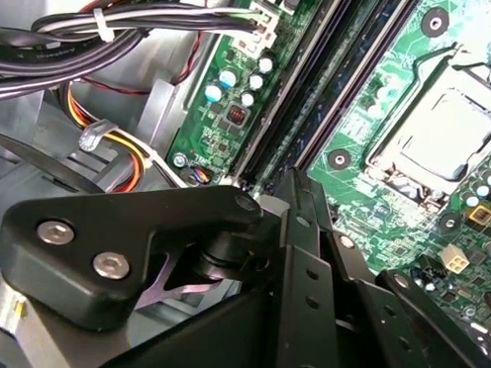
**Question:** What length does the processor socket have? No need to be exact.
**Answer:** 7 centimeters

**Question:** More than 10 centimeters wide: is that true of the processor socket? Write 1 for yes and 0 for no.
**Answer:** 0

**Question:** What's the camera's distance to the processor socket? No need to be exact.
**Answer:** 19 centimeters

